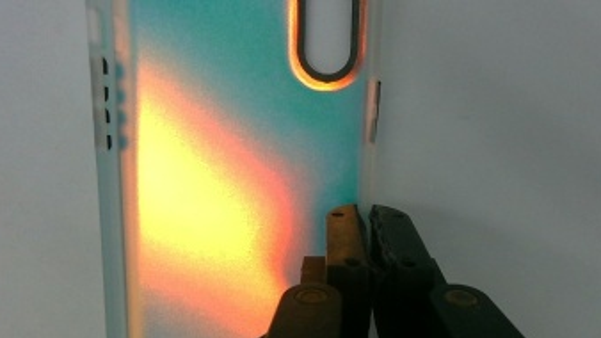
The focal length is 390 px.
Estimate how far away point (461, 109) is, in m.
0.102
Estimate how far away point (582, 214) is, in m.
0.104
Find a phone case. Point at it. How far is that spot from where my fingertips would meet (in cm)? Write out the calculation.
Where the fingertips would meet: at (362, 235), depth ≈ 11.2 cm
Phone case: at (232, 128), depth ≈ 10.5 cm
Ahead = object depth - fingertip depth = 10.5 - 11.2 = -0.7 cm
Right of the fingertips ≈ -3.6 cm
Down from the fingertips ≈ -2.9 cm
Total distance = sqrt(ahead^2 + right^2 + down^2) = sqrt((-0.7)^2 + (-3.6)^2 + (-2.9)^2) = 4.7 cm
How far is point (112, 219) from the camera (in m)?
0.111
